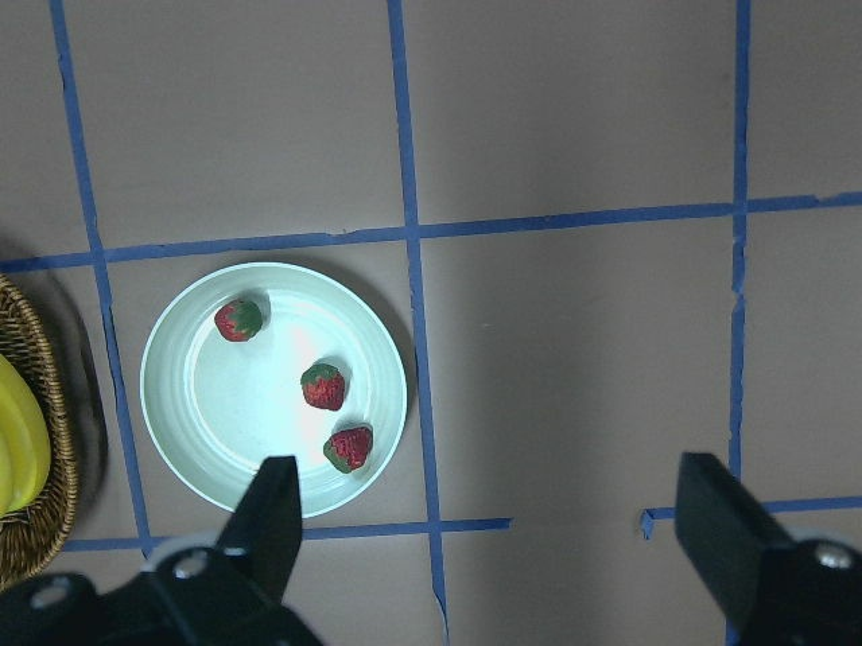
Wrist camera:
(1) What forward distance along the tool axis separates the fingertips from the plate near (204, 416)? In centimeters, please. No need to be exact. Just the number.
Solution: 31
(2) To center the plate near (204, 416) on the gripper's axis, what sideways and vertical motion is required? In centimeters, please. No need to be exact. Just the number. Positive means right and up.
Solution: (-20, -10)
